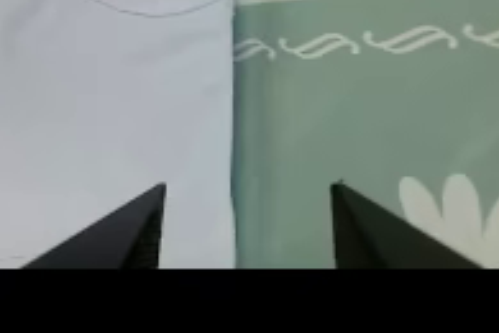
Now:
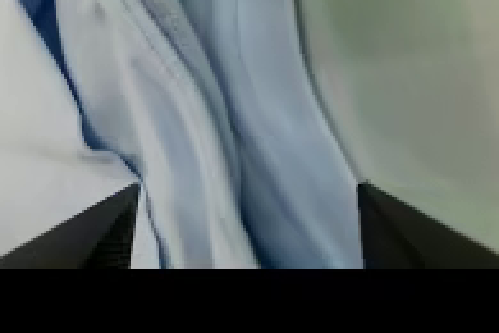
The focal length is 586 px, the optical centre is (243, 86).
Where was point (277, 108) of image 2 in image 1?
out of view
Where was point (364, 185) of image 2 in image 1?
on the gripper
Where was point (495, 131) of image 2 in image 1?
out of view
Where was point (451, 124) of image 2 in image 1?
out of view
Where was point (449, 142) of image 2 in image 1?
out of view
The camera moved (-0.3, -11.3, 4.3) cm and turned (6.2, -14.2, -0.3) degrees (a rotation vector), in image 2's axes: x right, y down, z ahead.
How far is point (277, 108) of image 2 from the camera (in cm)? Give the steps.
Same point in image 1: out of view, so can't triangulate
Depth by eye ≈ 19.3 cm
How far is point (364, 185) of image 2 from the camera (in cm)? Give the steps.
Same point in image 1: it moves with the camera, so can't triangulate
Depth by eye ≈ 19.3 cm
